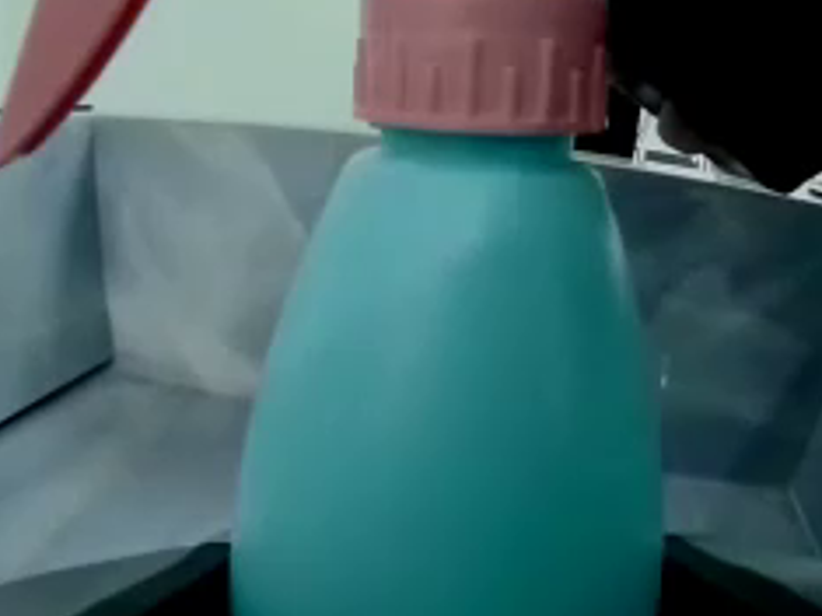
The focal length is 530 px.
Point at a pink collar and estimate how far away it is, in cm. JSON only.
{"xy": [484, 54], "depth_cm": 5.7}
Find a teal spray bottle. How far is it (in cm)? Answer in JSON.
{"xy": [449, 519], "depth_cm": 5.6}
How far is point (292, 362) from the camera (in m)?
0.066
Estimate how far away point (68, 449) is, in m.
0.190
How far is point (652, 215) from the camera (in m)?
0.180
